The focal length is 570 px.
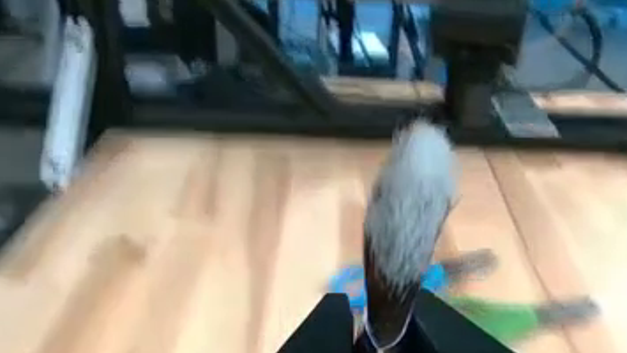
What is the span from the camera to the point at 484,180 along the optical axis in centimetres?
51.6

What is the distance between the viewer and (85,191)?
0.48m

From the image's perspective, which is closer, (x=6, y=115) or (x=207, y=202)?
(x=207, y=202)

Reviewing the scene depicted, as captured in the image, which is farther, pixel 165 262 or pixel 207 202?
pixel 207 202

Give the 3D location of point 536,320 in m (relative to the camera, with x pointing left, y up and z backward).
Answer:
(-0.138, -0.089, -0.346)

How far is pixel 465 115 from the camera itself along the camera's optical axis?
0.57 m

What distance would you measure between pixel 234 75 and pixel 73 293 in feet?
1.13

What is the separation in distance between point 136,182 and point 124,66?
0.446ft

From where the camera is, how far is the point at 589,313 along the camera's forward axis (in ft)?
1.17

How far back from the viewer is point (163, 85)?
0.63 m

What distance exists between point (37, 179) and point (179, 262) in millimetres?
186

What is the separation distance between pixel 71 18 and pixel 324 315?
0.52m

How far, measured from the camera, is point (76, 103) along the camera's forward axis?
1.709ft

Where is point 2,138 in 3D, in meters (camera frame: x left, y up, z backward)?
(0.309, 0.037, -0.588)

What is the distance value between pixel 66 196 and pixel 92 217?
0.143 ft

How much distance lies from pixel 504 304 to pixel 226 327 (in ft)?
0.58

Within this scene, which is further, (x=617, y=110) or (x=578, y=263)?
(x=617, y=110)

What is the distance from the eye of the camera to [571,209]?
0.47 meters

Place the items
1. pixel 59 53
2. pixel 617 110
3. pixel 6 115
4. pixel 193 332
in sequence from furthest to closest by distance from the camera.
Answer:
pixel 617 110 > pixel 6 115 > pixel 59 53 > pixel 193 332

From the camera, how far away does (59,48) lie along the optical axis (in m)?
0.54

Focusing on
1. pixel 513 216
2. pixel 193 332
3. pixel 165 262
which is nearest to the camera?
pixel 193 332

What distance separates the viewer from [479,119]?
57.3 cm

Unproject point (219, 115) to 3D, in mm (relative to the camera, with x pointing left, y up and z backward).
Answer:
(92, 60, -585)
